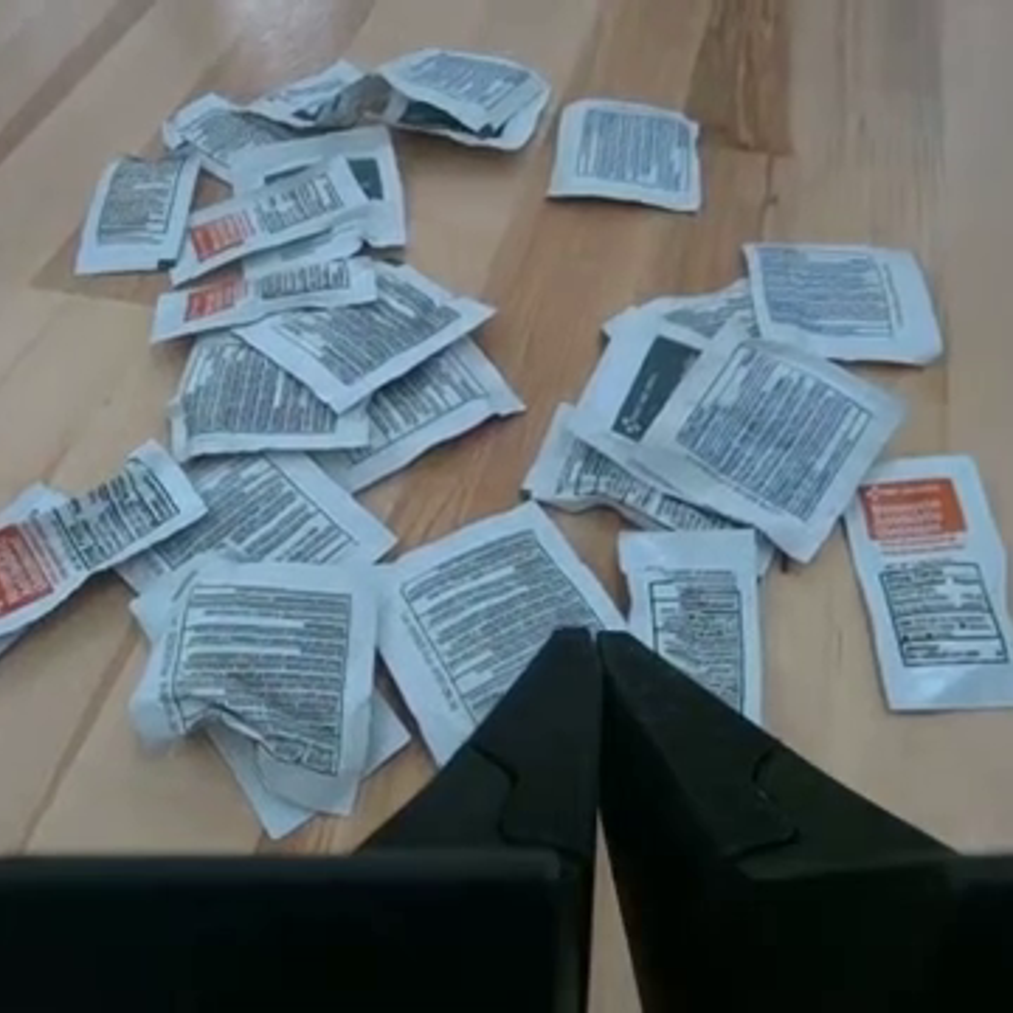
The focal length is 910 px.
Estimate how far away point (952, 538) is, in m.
0.211
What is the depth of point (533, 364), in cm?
24.8
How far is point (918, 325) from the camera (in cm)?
25.1
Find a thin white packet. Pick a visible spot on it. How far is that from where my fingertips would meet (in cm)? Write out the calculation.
Where the fingertips would meet: pixel (595, 665), depth ≈ 10.9 cm
Thin white packet: pixel (628, 144), depth ≈ 30.2 cm
Ahead = object depth - fingertip depth = 30.2 - 10.9 = 19.3 cm
Right of the fingertips ≈ 3.0 cm
Down from the fingertips ≈ -14.0 cm
Total distance = sqrt(ahead^2 + right^2 + down^2) = sqrt(19.3^2 + 3.0^2 + (-14.0)^2) = 24.0 cm
